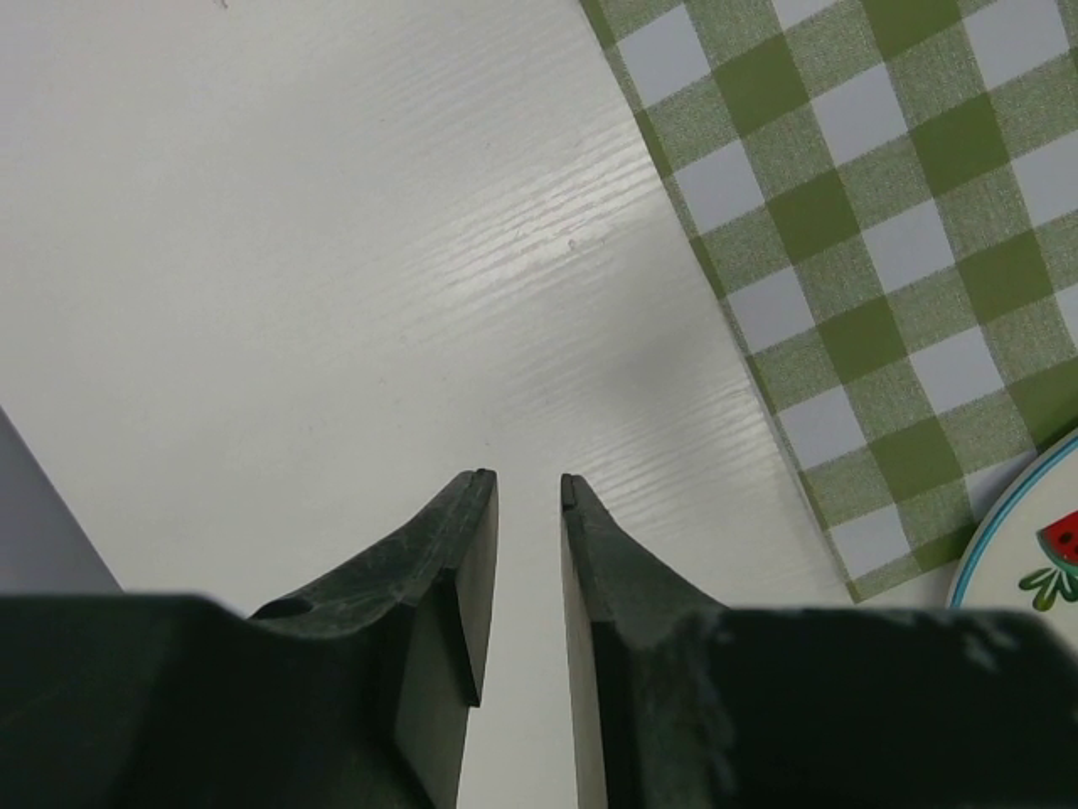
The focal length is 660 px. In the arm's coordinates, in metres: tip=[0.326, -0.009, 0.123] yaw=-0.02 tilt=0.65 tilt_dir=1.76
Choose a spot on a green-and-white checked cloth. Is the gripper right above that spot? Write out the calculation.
Green-and-white checked cloth: pixel (866, 159)
Going straight down, the gripper lands at: (584, 379)
Error right in the image ≈ 0.095 m
Error up in the image ≈ 0.080 m
Image right, in the arm's axes = (cos(yaw), sin(yaw)) = (cos(-0.02), sin(-0.02)) = (1.000, -0.020)
Image up, in the arm's axes = (-sin(yaw), cos(yaw)) = (0.020, 1.000)
Move = error right × image right + error up × image up = 0.095 × (1.000, -0.020) + 0.080 × (0.020, 1.000) = (0.097, 0.078) m
Goal = tip + move = (0.326, -0.009) + (0.097, 0.078) = (0.423, 0.069) m
Distance to move = √(0.097² + 0.078²) = 0.124 m
Lined up (within 0.02 m)? 0.124 ≥ 0.02, so no
